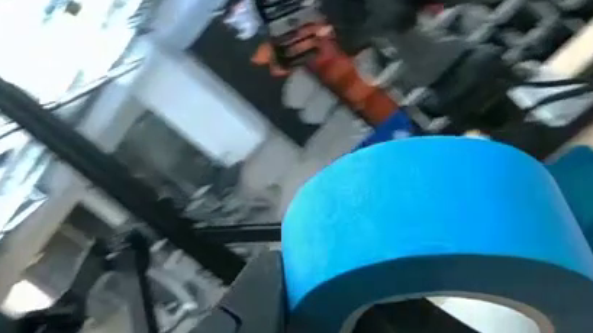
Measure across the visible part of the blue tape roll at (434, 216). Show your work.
Actual span ≈ 5.1 cm
Opposite edges: (286, 283), (582, 233)
Span in pixels = √((582 − 286)² + (283 − 233)²) = 300 px
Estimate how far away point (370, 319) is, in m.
0.076
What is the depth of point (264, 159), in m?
4.677
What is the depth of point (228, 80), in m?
4.512
